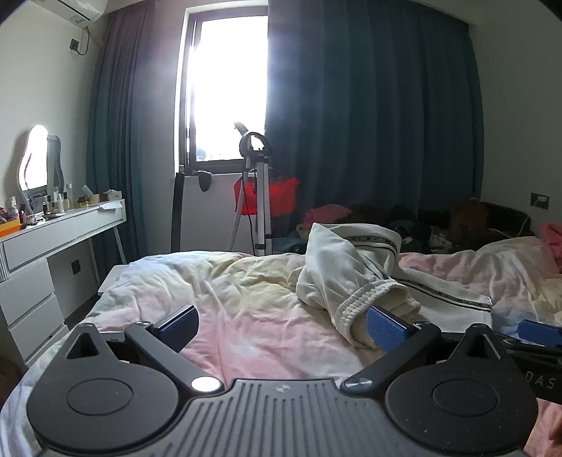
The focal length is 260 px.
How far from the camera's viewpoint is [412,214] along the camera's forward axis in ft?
5.002

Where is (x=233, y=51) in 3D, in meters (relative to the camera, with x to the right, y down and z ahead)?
(-0.397, -1.496, 1.562)

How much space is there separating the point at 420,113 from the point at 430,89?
25.3 centimetres

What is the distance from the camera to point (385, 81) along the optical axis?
1.503 metres

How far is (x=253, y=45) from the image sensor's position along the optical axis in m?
1.542

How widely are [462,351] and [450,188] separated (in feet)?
6.815

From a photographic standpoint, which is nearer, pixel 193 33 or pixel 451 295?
pixel 451 295

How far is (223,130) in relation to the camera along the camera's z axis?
5.772 feet

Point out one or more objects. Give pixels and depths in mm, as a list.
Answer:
- bed (246, 316): 491 mm

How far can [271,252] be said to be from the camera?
1406 millimetres

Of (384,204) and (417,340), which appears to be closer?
(417,340)

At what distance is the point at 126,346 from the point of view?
0.261 feet

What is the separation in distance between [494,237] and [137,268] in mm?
1713

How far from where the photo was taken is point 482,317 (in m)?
0.409

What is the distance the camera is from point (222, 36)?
151.8 centimetres

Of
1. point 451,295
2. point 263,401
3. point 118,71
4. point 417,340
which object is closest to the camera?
point 263,401

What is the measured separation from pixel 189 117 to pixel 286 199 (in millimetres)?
1087

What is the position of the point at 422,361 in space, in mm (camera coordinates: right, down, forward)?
(46, 38, 73)
